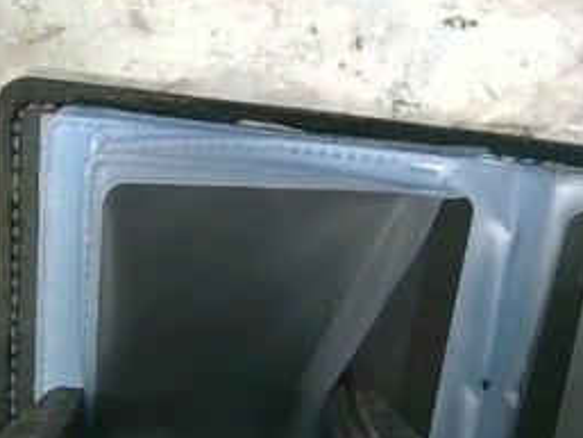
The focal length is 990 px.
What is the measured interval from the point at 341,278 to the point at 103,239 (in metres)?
0.036

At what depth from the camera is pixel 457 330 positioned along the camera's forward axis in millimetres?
148

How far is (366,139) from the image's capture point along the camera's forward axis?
150mm

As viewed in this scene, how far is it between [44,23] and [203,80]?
0.027 metres

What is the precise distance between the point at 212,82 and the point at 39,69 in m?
0.028

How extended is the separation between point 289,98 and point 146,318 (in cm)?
4.0

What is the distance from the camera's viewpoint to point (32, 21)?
155 mm

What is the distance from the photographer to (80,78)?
0.156 m

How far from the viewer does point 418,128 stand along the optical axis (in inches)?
5.91

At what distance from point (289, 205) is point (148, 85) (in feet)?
0.103

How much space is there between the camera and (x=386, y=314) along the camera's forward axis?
0.481ft

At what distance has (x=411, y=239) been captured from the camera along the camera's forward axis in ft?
0.475

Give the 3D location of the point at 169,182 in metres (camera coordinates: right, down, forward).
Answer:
(-0.018, -0.005, 0.143)

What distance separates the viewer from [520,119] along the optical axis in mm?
148

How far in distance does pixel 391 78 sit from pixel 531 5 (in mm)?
22

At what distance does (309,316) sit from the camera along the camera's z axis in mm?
146

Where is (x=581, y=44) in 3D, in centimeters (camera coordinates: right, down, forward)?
(4.1, -2.5, 14.5)

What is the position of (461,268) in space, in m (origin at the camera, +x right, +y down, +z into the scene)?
(0.025, 0.007, 0.146)
